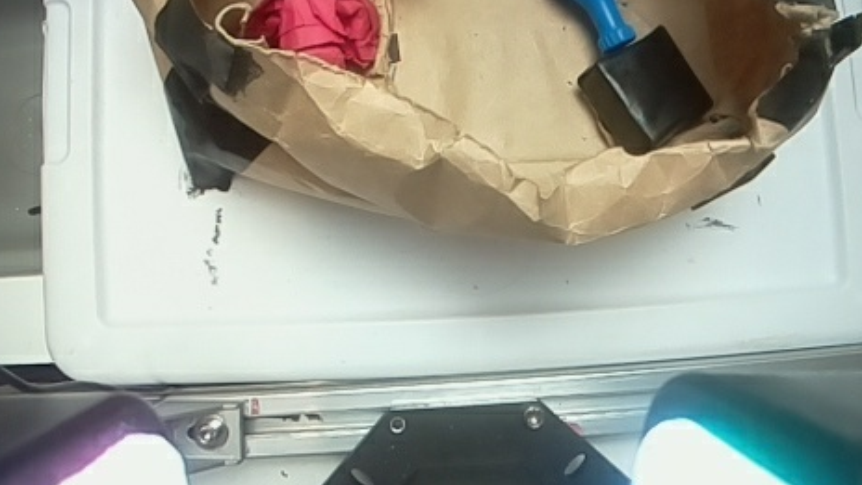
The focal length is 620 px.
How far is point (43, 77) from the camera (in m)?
0.299
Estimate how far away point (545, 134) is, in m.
0.295
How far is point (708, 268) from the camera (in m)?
0.286
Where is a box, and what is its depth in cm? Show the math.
Pixel: (645, 88)
Opposite edges: (600, 121), (687, 65)
Span in the image = √((687 − 600)² + (121 − 65)²) = 103 px
Real span ≈ 4.7 cm
Distance = focal length × real span / span in the image = 620 × 4.7 / 103 = 28.3 cm
